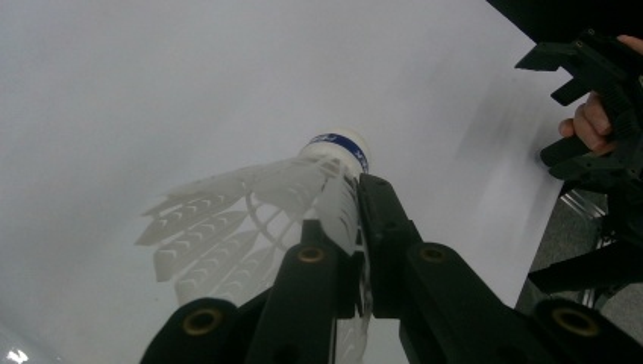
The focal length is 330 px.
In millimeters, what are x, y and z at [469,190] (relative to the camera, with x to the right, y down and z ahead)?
(146, 8, 325)

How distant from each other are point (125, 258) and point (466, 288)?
0.744 ft

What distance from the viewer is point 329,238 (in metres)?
0.085

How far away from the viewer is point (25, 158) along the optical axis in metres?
0.219

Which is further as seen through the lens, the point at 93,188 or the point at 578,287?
the point at 578,287

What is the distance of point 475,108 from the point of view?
36.0 cm

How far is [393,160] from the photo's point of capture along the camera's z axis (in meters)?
0.308

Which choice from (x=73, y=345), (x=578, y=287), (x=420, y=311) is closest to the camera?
(x=420, y=311)

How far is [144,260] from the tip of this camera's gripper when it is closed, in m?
0.176

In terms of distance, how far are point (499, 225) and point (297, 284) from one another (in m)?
0.316

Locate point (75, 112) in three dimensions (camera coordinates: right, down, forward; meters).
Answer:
(-0.179, -0.050, 0.236)

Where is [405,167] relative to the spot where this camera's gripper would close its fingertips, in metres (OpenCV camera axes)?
(0.069, -0.021, 0.196)

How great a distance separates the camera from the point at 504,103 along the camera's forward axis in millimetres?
375

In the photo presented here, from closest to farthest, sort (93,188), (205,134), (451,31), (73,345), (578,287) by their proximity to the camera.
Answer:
(73,345) < (93,188) < (205,134) < (451,31) < (578,287)

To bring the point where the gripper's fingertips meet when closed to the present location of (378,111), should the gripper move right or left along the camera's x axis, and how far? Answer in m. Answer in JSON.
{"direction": "right", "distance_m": 0.045}

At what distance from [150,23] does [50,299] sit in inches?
8.65

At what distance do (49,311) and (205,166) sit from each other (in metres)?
0.131

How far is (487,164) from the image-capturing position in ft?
1.120

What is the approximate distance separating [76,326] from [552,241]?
1.500m

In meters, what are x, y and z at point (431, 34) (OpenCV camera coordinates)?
(0.125, -0.169, 0.374)

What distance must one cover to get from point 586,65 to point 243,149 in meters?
0.290

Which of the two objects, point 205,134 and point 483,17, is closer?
point 205,134

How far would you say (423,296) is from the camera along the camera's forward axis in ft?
0.204

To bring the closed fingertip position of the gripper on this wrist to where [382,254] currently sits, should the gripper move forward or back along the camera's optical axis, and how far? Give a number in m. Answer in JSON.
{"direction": "back", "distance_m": 0.037}

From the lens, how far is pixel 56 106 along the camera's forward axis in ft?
0.768

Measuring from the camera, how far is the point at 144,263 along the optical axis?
0.222 m
